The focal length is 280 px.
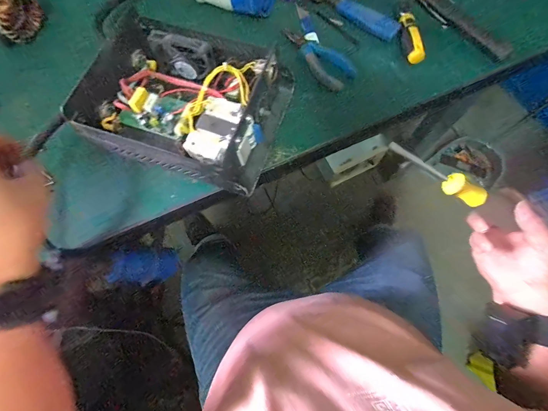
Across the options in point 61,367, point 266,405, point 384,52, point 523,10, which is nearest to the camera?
point 266,405

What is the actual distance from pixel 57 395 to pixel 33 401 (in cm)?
2.0

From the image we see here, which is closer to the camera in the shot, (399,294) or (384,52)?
(384,52)

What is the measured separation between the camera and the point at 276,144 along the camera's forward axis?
38.8cm

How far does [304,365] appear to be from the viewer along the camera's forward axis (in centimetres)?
28.6

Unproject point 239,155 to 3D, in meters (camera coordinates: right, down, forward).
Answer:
(-0.040, -0.059, 0.324)

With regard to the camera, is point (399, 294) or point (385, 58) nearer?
point (385, 58)

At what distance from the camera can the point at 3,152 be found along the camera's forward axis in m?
0.224

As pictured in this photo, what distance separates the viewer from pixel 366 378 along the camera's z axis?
0.257 meters

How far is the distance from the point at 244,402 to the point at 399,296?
0.409 m

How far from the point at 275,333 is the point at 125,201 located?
265 mm

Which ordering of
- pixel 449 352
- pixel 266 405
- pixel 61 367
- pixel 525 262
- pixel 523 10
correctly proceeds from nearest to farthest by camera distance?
pixel 266 405, pixel 61 367, pixel 525 262, pixel 523 10, pixel 449 352

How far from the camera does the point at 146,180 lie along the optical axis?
1.274ft

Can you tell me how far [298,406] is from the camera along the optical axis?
8.93 inches

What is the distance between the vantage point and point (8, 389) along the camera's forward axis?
0.221 meters

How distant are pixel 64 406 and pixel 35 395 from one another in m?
0.030

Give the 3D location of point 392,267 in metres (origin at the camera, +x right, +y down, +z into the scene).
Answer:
(0.254, 0.134, 0.594)

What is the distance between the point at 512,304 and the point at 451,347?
34.1 cm

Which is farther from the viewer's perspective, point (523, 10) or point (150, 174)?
point (523, 10)

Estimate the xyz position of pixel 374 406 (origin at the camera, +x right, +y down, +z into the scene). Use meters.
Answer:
(0.083, 0.166, 0.229)

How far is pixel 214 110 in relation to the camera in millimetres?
333

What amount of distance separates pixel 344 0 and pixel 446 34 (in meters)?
0.176

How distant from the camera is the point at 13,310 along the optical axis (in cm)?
21.8
